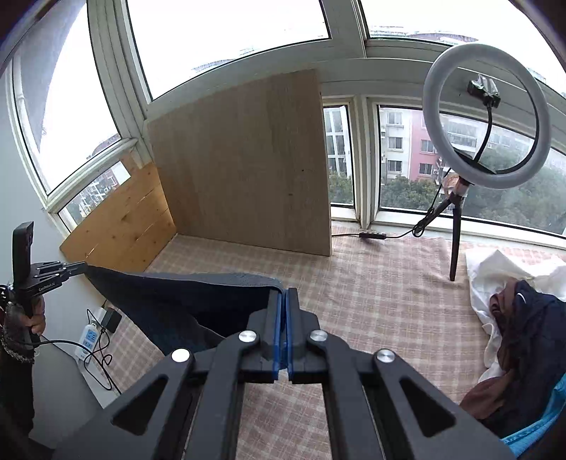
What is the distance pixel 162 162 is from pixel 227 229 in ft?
1.031

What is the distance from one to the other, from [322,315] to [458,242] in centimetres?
34.3

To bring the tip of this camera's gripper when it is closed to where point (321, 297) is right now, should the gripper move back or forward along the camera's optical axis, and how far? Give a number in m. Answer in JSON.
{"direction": "forward", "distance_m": 0.319}

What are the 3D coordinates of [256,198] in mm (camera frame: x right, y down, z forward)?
(-68, -97, 532)

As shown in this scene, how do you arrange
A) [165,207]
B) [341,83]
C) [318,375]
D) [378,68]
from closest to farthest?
[318,375], [378,68], [341,83], [165,207]

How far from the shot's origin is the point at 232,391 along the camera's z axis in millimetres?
50

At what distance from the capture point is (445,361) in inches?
10.61

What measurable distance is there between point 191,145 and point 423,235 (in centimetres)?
65.8

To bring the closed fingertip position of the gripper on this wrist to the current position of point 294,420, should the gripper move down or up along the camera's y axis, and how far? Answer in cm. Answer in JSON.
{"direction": "down", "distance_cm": 27.3}

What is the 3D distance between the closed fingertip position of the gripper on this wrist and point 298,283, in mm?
368

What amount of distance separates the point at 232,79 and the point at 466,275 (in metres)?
0.710

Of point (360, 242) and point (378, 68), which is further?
point (360, 242)

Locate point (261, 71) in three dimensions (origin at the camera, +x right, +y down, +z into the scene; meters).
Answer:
(-0.047, -0.354, 0.366)

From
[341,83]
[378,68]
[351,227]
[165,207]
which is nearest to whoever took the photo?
[378,68]

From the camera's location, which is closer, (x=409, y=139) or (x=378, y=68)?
(x=378, y=68)

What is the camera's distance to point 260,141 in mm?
437

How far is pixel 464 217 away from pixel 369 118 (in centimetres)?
40.3

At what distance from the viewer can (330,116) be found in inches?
18.54

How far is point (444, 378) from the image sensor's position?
24.7 centimetres

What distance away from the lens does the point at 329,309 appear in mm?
423

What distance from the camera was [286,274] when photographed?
516 millimetres

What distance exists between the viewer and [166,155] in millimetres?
569

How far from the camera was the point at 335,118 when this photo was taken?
468mm

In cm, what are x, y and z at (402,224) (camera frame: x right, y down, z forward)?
(32.1, -3.6, 53.2)

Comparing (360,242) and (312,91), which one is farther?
(360,242)

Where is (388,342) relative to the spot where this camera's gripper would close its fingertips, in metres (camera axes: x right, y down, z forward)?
(0.192, 0.158, 0.209)

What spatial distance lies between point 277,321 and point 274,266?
449 millimetres
